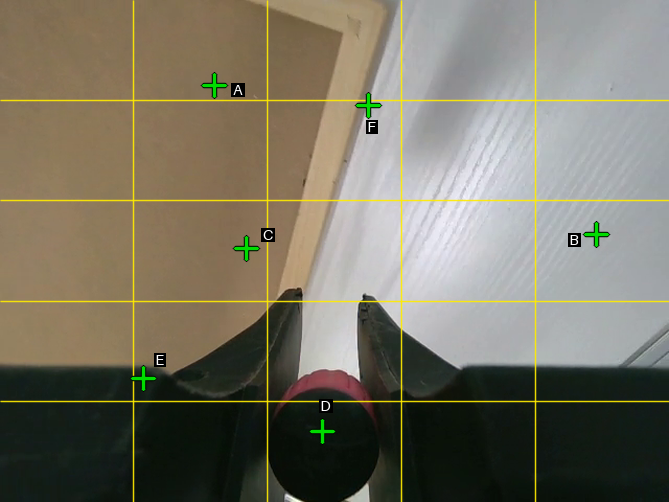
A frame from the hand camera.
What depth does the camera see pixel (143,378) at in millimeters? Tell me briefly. Maybe 36 mm.
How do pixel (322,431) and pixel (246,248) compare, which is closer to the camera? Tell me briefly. pixel (322,431)
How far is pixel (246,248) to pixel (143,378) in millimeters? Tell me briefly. The distance is about 232 mm.
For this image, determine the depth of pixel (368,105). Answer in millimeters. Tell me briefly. It's 203 mm away.
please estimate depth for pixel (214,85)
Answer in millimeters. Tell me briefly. Somewhere near 213 mm.
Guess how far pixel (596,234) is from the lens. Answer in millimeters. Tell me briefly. I'd say 209 mm.
